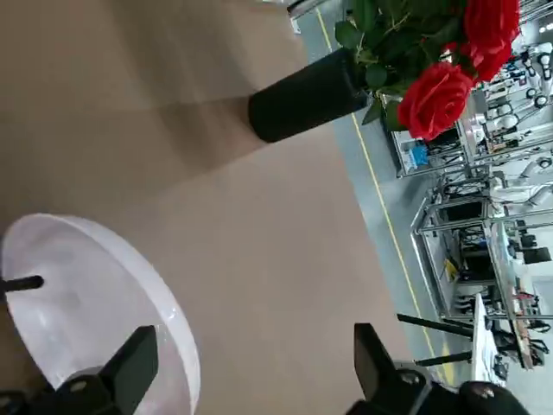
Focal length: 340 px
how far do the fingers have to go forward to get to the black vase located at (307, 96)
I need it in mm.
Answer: 382 millimetres
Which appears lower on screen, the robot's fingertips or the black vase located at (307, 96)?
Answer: The robot's fingertips
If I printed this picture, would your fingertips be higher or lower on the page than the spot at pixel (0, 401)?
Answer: Higher
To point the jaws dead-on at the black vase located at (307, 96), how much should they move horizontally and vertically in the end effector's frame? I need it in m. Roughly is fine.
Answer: Right by 0.05 metres and up by 0.18 metres
